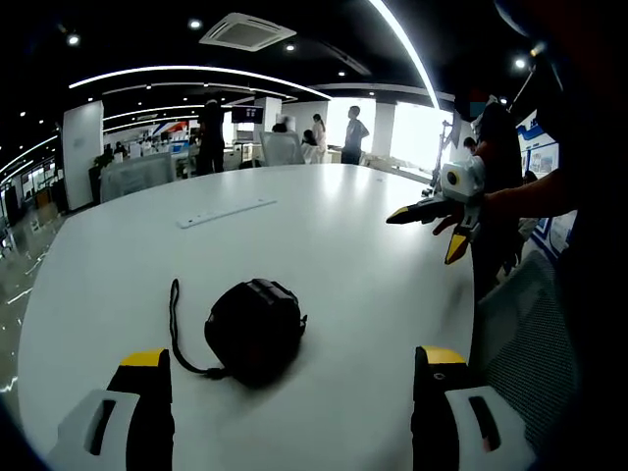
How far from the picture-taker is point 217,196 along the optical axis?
61.9 cm

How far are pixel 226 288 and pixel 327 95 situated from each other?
22.045 feet

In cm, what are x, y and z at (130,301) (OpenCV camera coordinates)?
(-24.7, 7.6, 21.7)

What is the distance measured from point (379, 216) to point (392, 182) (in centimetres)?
71.9

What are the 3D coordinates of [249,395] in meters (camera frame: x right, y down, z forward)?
(-0.048, 0.134, 0.151)

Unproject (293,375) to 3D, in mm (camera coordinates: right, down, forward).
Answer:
(-9, 122, 175)

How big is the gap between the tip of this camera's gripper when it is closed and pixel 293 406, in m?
0.09

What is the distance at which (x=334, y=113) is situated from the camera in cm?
510.7

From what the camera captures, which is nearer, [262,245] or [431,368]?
[431,368]

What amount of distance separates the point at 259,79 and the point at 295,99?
5.550 feet

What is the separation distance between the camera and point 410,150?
163.92 inches

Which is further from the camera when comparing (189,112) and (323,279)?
(189,112)

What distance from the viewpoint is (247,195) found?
638 millimetres

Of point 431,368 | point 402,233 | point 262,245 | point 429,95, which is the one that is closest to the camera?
point 431,368

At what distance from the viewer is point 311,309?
255mm

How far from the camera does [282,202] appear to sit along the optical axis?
0.59 meters

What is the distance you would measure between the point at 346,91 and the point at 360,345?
258.31 inches

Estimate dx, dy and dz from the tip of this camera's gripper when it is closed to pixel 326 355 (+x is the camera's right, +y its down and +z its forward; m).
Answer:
(0.021, 0.054, 0.082)

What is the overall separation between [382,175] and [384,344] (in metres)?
1.35

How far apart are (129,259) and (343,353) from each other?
39.9cm

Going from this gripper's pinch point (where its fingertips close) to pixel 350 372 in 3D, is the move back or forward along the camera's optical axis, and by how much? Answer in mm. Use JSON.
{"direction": "forward", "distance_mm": 64}

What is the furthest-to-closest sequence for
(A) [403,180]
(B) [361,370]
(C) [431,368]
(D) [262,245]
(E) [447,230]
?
(A) [403,180] → (E) [447,230] → (D) [262,245] → (B) [361,370] → (C) [431,368]

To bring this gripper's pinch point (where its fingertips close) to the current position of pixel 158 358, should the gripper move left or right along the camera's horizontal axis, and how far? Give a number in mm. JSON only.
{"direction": "left", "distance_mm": 71}

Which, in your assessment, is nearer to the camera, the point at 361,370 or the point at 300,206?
the point at 361,370

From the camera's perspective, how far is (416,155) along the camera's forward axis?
4.11 metres

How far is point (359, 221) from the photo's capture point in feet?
1.70

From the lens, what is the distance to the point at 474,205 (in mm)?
246
